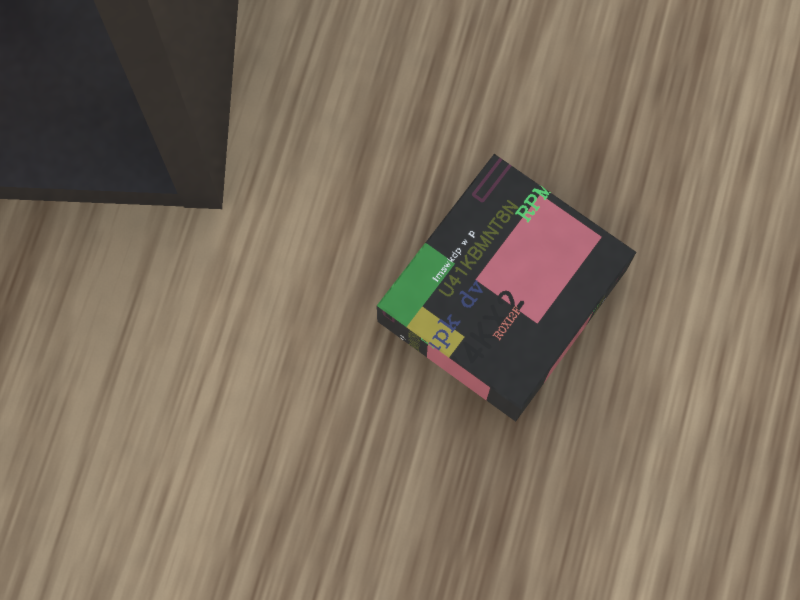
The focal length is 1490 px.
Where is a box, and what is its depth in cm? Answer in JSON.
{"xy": [504, 286], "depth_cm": 59.8}
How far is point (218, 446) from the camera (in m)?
0.609
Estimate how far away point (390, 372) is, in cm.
61.7
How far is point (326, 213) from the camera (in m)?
0.635
